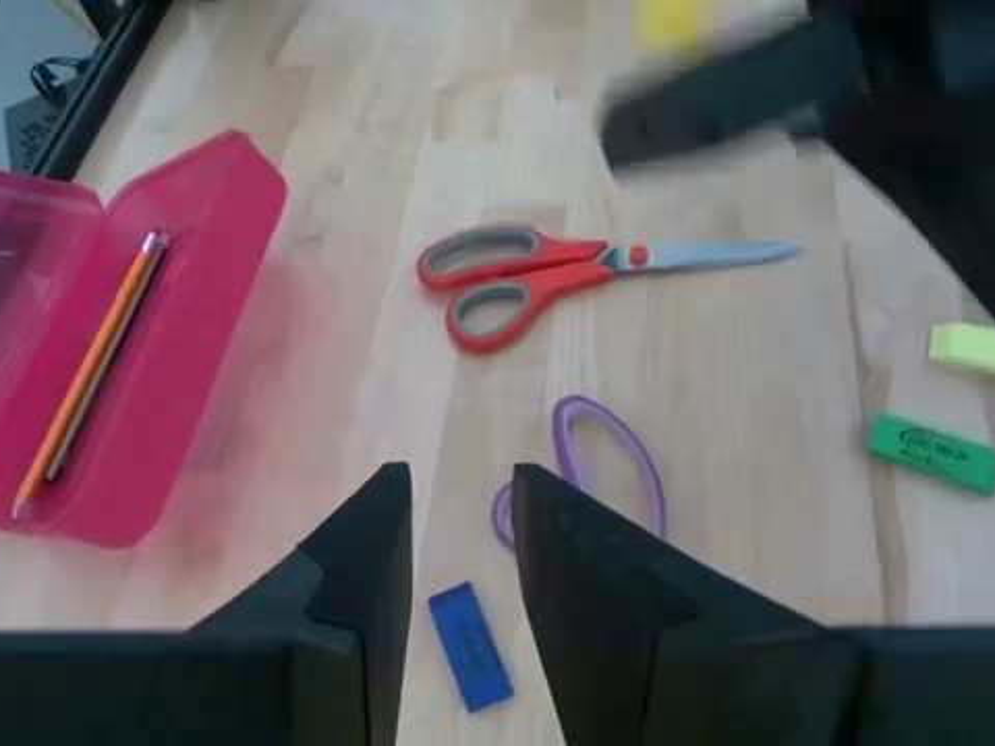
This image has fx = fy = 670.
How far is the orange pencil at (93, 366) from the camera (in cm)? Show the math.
True span ≈ 18.2 cm
Opposite edges: (20, 518), (158, 232)
Apparent span = sqrt((158 - 20)^2 + (518 - 232)^2) = 318 px
Distance from the camera = focal length * true span / apparent span = 670 * 18.2 / 318 = 38.3 cm
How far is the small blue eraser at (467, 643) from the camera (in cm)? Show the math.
True span ≈ 4.7 cm
Opposite edges: (447, 591), (491, 703)
Apparent span = sqrt((491 - 447)^2 + (703 - 591)^2) = 120 px
Distance from the camera = focal length * true span / apparent span = 670 * 4.7 / 120 = 26.2 cm
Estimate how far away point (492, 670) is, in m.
0.270
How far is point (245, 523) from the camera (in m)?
0.327
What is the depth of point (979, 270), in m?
0.171
